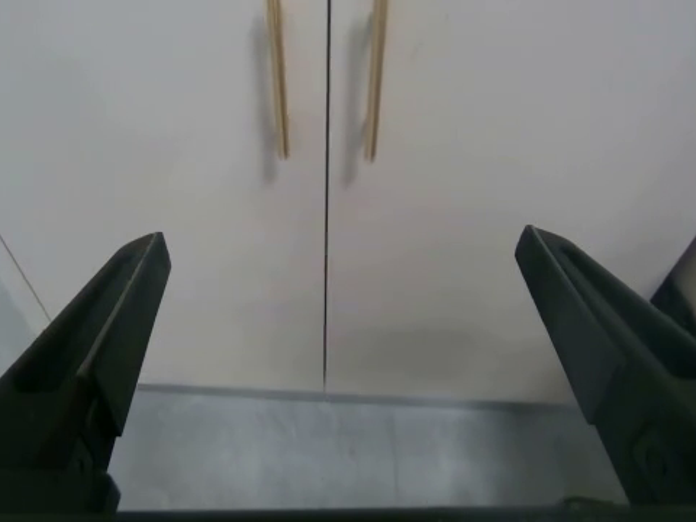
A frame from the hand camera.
is pixel <18, 90> more distant from the lens than pixel <640, 152>
Return a boolean.
false
I'd like the distance from the camera to pixel <216, 300>. [cm]
57.4
Any cabinet doors in view? Return a boolean.
true
